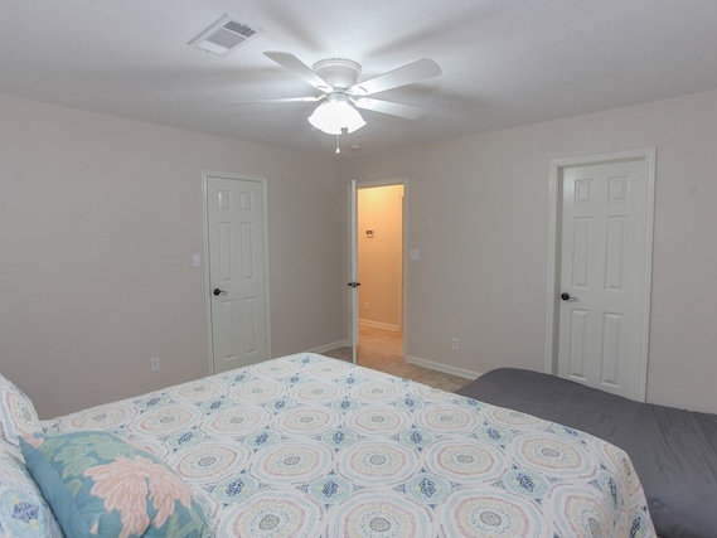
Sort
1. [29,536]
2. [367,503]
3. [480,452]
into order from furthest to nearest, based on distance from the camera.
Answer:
[480,452] > [367,503] > [29,536]

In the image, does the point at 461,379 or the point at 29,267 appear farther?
the point at 461,379

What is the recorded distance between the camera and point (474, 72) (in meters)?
2.36

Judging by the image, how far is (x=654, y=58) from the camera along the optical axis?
2173 mm

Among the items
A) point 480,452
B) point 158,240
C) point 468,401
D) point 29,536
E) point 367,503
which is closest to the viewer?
point 29,536

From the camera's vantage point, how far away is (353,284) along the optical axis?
375cm

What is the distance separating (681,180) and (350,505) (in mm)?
3086

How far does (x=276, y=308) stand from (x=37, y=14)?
3.15m

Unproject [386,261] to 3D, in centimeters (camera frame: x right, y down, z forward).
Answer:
(42, -11, 618)

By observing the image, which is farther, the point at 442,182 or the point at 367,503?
the point at 442,182

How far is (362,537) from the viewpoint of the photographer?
1057 mm

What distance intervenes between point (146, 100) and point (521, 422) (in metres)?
3.01

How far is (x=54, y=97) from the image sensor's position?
2.74 m

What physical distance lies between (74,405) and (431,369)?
10.4ft

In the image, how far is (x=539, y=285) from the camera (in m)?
3.54

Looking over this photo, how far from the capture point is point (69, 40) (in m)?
1.96

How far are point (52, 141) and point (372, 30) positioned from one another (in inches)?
97.3

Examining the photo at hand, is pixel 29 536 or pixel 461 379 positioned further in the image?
pixel 461 379

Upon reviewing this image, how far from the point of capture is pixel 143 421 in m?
1.70

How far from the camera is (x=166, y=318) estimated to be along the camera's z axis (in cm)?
357

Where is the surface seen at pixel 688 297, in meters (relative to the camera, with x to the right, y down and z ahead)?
(2.32, 0.20, 2.82)

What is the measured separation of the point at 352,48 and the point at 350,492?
1979 mm

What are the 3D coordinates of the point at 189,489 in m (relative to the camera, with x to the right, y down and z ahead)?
(-0.47, 0.62, 1.14)
